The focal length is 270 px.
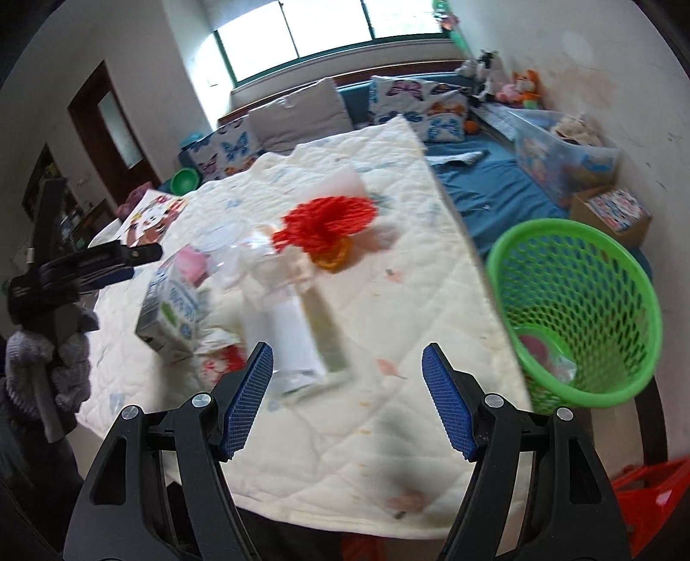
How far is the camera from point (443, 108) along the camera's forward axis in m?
1.22

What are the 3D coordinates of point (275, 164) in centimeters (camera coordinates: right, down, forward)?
(-17.5, -28.0, 59.8)

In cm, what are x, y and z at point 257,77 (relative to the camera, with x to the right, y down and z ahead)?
(-84.6, -190.1, 187.8)

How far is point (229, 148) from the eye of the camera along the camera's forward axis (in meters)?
1.51

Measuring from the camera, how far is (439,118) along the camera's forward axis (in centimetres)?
122.0

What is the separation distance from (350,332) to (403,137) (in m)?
0.45

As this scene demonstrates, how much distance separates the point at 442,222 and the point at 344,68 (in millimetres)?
2228

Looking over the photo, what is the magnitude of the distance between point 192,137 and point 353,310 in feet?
7.04

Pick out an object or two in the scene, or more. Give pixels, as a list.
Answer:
- clear plastic bottle [270,272]

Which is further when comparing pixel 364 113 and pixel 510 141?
pixel 364 113

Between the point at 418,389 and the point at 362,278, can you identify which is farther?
the point at 362,278

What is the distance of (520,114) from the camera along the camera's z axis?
2.452 ft

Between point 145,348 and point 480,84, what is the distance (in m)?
1.85

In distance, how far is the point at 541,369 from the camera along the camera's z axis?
0.593 feet

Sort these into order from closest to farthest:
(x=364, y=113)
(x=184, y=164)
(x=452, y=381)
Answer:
(x=452, y=381)
(x=364, y=113)
(x=184, y=164)

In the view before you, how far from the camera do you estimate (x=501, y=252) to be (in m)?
0.28

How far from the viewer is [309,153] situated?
56.9cm

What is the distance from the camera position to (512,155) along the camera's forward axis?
3.233 feet
